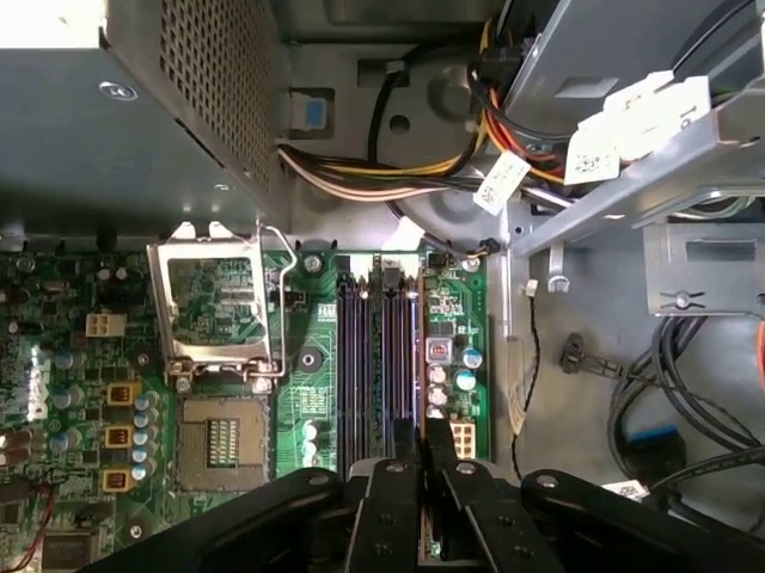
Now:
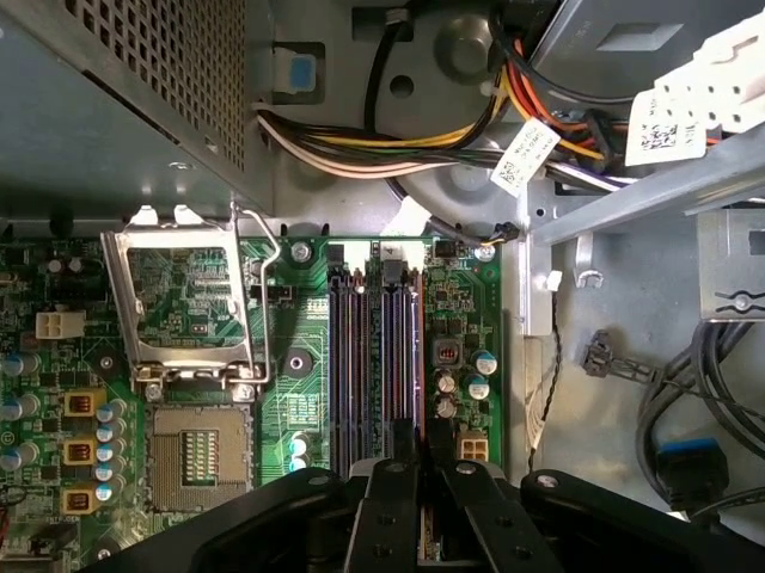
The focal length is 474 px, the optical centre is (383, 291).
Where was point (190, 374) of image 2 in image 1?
[216, 368]
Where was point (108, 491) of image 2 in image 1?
[142, 471]
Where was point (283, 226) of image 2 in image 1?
[297, 242]
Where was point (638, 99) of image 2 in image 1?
[573, 137]
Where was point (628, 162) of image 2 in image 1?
[566, 182]
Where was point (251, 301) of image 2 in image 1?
[270, 305]
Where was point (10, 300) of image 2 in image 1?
[61, 304]
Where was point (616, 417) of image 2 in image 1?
[590, 410]
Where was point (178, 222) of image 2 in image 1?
[212, 236]
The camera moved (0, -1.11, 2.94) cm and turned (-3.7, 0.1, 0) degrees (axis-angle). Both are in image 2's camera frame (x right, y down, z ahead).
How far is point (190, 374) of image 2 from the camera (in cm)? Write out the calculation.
Same point in image 1: (216, 368)
Lens distortion: small
With the camera's turn undone = (216, 368) rotated by (3.7, -0.1, 0) degrees = (216, 337)
Parallax in y = 337 - 374 = -37 px
Pixels from centre = 337 - 291 = 46 px
Depth = (focal length * move down - pixels from centre * move ahead) / parallax = (474 * (-1.11) - 46 * 2.94) / (-37) = (-526.14 - 135.24) / (-37) = -661.38 / (-37) = 17.9 cm
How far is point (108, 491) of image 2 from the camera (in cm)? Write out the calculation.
Same point in image 1: (142, 471)
Lens distortion: small
With the camera's turn undone = (142, 471) rotated by (3.7, -0.1, 0) degrees = (146, 437)
Parallax in y = 437 - 491 = -54 px
Pixels from centre = 437 - 291 = 146 px
Depth = (focal length * move down - pixels from centre * move ahead) / parallax = (474 * (-1.11) - 146 * 2.94) / (-54) = (-526.14 - 429.24) / (-54) = -955.38 / (-54) = 17.7 cm
